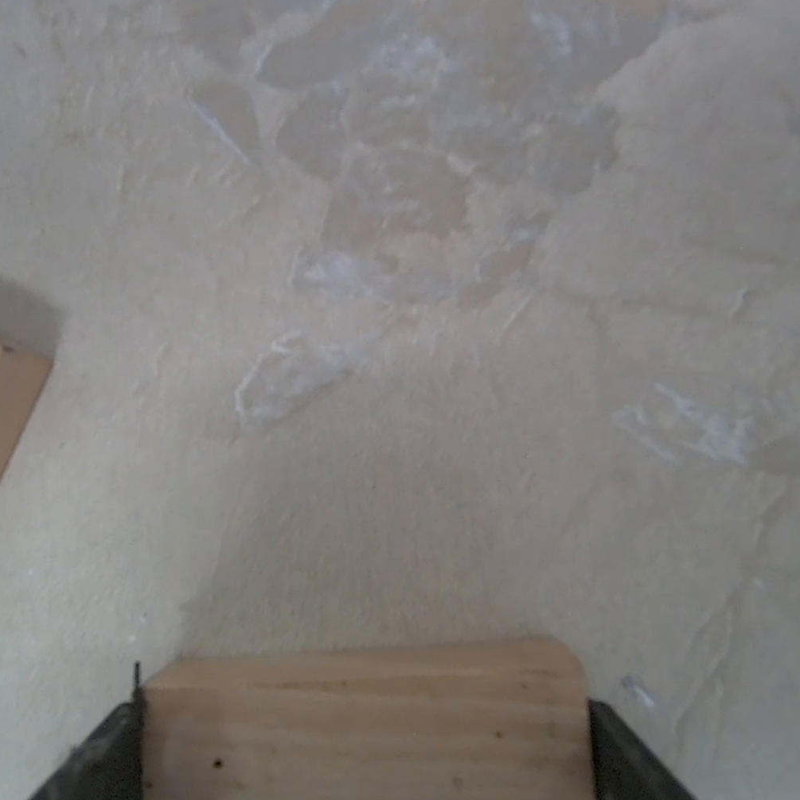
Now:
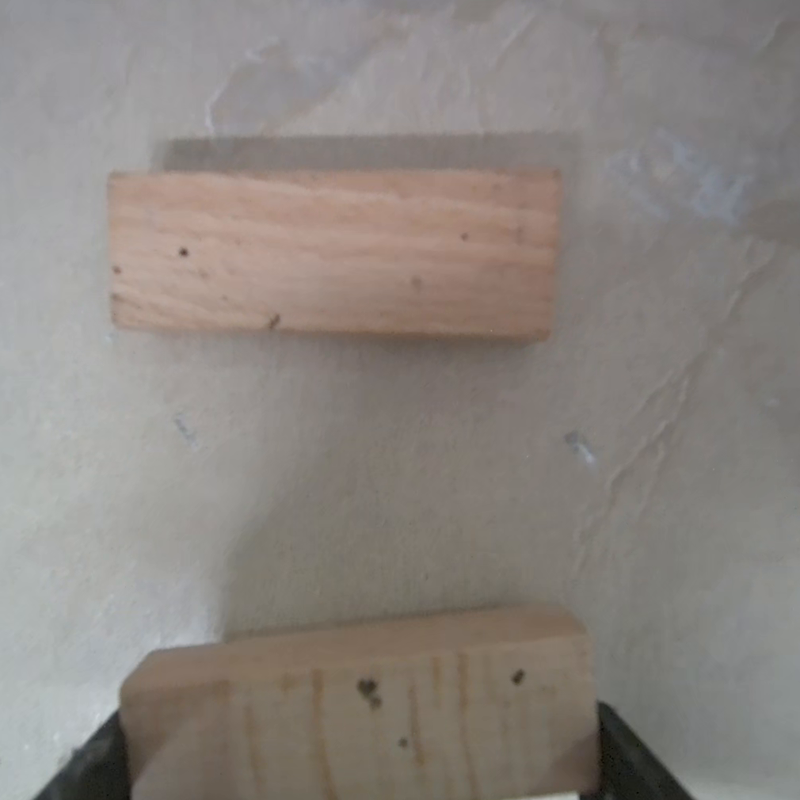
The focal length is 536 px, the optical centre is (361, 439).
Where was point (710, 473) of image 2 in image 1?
[772, 706]
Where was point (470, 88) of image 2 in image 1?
[480, 361]
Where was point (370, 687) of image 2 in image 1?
moved
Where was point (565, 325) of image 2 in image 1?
[602, 569]
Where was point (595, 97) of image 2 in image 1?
[595, 362]
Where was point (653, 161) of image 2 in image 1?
[657, 412]
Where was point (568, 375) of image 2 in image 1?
[613, 618]
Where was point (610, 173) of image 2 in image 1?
[620, 425]
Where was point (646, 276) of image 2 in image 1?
[671, 516]
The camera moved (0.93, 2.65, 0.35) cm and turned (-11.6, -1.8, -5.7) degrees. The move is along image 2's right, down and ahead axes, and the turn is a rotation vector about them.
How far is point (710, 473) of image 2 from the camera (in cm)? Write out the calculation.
In image 1: (772, 706)
Lens distortion: small, but non-square pixels can throw off triangulation
Estimated depth ≈ 9.9 cm
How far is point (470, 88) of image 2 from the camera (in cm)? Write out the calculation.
In image 1: (480, 361)
Lens distortion: small, but non-square pixels can throw off triangulation
Estimated depth ≈ 9.6 cm
